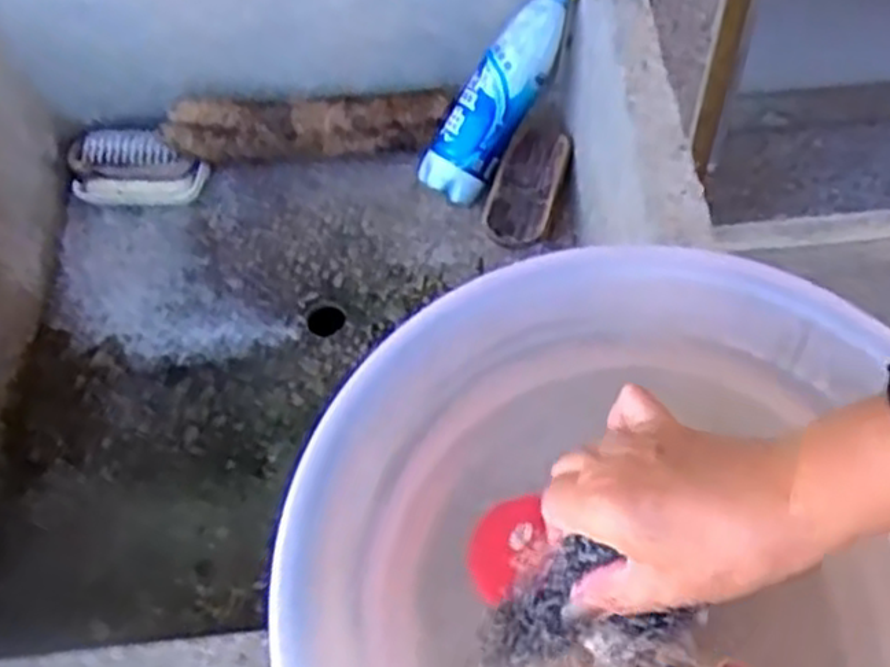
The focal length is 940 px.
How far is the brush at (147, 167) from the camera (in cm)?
92.7
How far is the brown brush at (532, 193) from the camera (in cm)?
86.0
